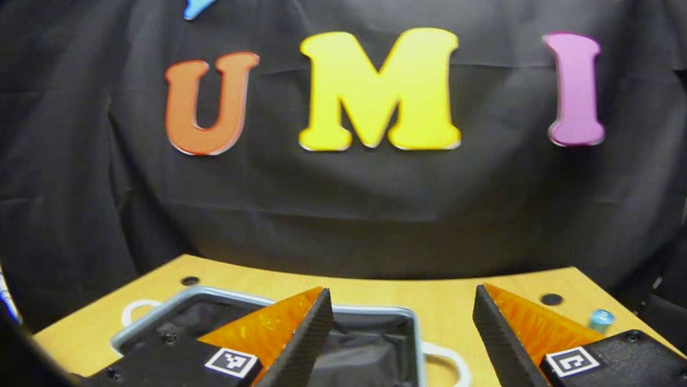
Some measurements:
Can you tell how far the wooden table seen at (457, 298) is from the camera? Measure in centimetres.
roughly 50 centimetres
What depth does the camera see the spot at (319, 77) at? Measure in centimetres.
roughly 54 centimetres
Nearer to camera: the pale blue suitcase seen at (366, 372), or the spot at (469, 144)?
the pale blue suitcase seen at (366, 372)
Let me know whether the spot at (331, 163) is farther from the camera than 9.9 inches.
yes
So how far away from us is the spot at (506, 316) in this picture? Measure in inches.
roughly 4 inches
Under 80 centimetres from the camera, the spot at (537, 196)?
yes
